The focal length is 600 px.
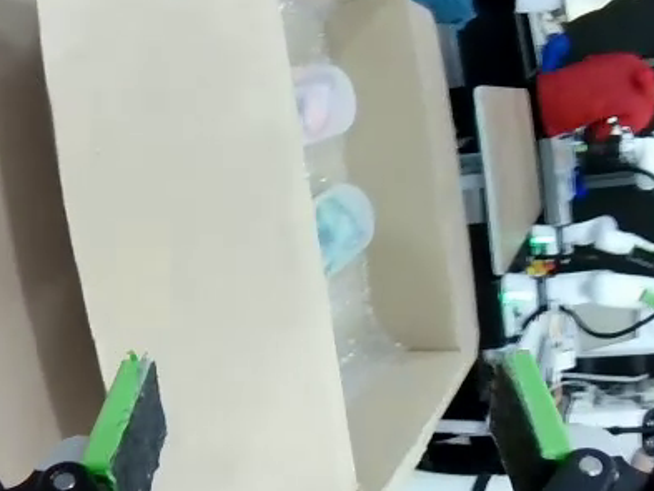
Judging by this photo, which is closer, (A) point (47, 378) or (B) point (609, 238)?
(A) point (47, 378)

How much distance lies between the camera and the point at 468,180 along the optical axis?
1964 mm

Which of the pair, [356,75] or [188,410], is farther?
[356,75]

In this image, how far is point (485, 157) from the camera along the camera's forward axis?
1857mm

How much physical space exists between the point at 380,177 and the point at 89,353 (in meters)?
0.34

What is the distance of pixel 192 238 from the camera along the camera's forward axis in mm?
269

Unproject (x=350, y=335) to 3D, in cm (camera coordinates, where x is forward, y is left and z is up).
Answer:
(54.5, -2.1, -8.2)

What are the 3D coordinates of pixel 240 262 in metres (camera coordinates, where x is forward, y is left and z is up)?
(0.285, 0.041, -0.008)

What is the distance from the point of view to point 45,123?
0.906 feet

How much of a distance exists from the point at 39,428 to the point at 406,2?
0.45 meters

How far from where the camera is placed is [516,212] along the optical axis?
2248mm

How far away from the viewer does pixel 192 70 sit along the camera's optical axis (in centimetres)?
26.7

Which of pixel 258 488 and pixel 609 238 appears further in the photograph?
pixel 609 238

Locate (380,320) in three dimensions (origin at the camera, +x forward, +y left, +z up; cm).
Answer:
(59.4, -5.3, -7.4)

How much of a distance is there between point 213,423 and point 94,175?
0.13 m

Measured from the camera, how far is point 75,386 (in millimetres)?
285

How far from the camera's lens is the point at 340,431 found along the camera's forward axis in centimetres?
32.9

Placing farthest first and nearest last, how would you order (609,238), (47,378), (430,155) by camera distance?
(609,238) > (430,155) > (47,378)

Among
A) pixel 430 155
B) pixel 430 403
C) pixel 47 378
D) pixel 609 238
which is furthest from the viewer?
pixel 609 238

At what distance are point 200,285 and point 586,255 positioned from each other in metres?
2.93

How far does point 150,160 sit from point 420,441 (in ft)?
0.92

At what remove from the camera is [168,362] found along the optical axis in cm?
26.3

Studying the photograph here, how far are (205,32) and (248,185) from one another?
0.252ft
